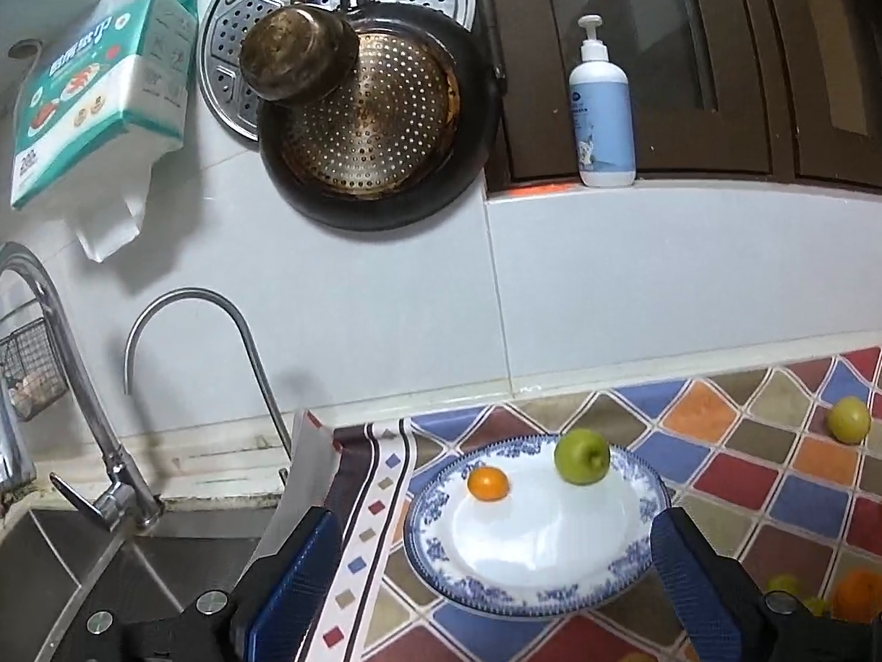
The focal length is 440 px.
Input: If a crop mistakenly cut the apple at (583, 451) out of the photo, which half was kept, left or right?
Options: left | right
Output: left
Input: To get the apple out of the picture by the shortest sideways route, do I slide it right or left?
Options: left | right
Output: right
